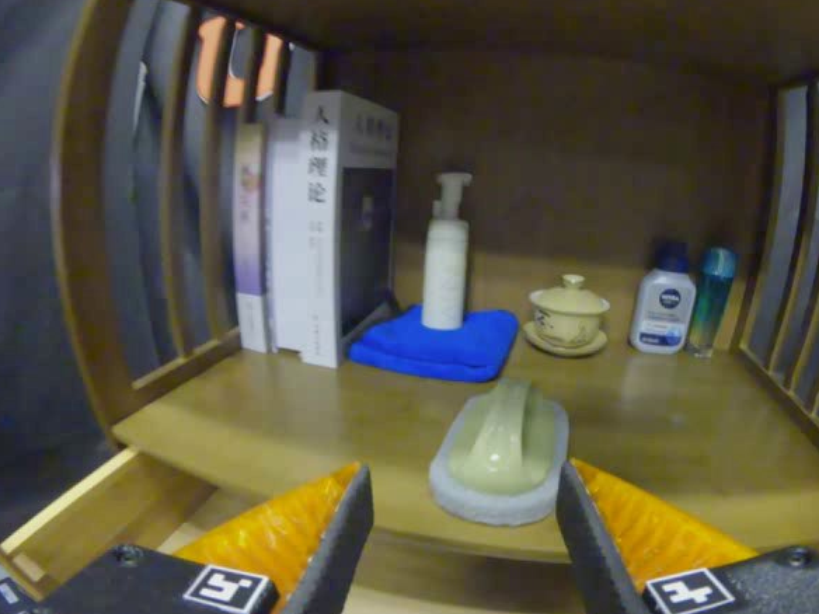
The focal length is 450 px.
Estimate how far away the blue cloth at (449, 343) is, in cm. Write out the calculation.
True span ≈ 14.1 cm
Opposite edges: (359, 337), (510, 347)
Span in pixels = √((510 − 359)² + (347 − 337)²) = 151 px
Depth = focal length × true span ÷ span in pixels = 450 × 14.1 ÷ 151 = 42.0 cm
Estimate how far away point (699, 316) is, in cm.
46.1
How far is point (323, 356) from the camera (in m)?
0.384
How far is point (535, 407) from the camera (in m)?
0.236
